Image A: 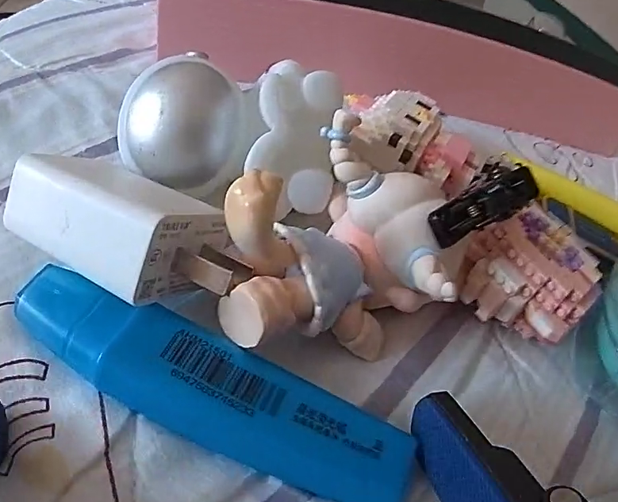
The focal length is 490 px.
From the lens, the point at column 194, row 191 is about 14.4 centimeters away.
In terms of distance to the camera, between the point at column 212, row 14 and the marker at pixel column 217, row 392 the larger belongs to the point at column 212, row 14.
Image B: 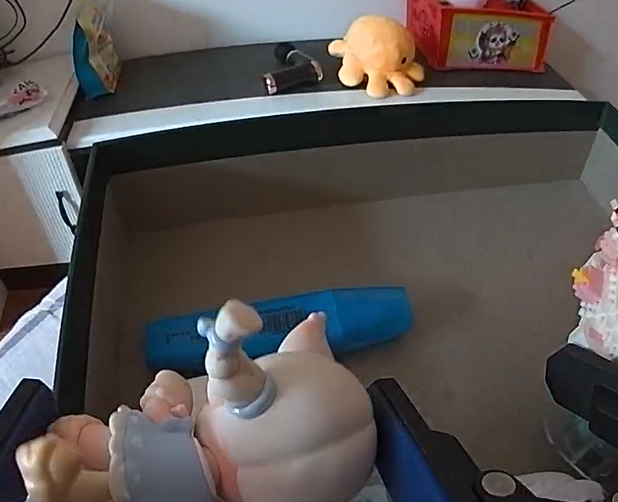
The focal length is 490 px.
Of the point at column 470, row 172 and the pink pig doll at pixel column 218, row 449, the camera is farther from the point at column 470, row 172.
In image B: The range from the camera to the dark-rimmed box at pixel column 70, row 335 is 13.3 centimeters.
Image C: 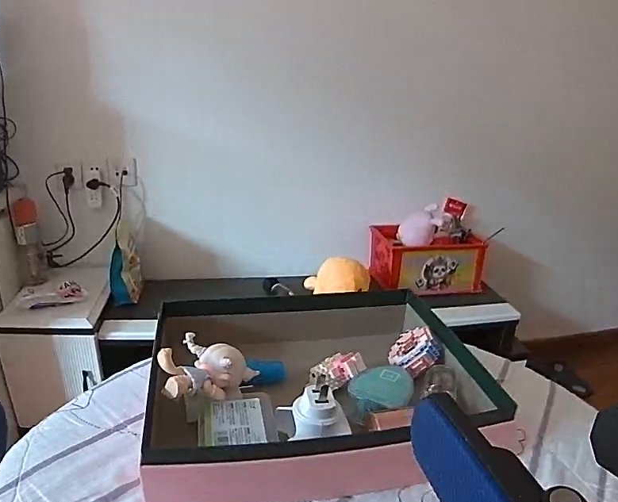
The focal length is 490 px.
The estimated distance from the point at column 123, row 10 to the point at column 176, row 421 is 130.5 centimeters.
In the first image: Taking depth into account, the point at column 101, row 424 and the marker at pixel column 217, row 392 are 2.8 centimeters apart.
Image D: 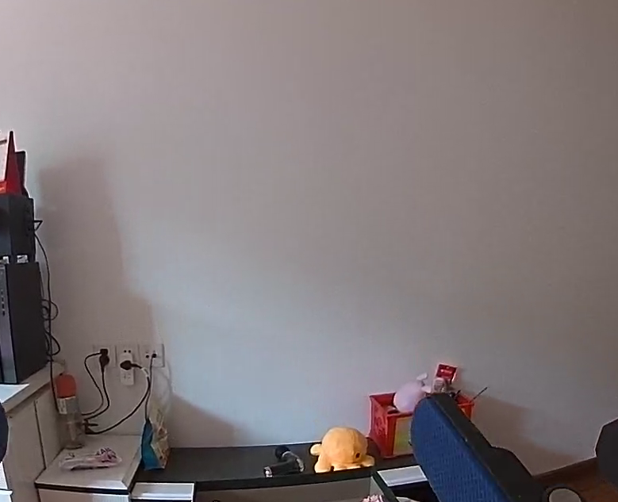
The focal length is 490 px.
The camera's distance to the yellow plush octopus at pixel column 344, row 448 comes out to 141.9 centimeters.
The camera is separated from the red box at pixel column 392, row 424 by 152.9 centimeters.
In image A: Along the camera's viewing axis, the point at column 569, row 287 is 13.8 centimeters out.
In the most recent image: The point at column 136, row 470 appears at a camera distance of 140.1 centimeters.
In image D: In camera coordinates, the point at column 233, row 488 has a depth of 67.1 centimeters.
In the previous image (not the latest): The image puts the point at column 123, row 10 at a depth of 124.9 centimeters.
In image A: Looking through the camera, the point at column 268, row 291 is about 10.7 centimeters away.
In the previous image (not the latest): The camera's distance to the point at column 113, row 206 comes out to 139.5 centimeters.
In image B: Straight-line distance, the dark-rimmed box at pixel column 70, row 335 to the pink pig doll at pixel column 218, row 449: 7.4 centimeters.
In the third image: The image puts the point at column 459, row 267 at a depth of 144.7 centimeters.
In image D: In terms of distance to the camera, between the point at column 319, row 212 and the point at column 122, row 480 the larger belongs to the point at column 319, row 212.
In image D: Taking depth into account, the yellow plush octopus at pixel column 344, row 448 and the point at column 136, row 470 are 67.2 centimeters apart.
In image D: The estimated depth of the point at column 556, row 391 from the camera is 186.8 centimeters.
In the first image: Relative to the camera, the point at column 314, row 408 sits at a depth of 10.5 centimeters.
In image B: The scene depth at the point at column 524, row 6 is 104.5 centimeters.
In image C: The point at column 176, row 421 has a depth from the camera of 36.1 centimeters.
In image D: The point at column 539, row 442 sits 185.6 centimeters from the camera.
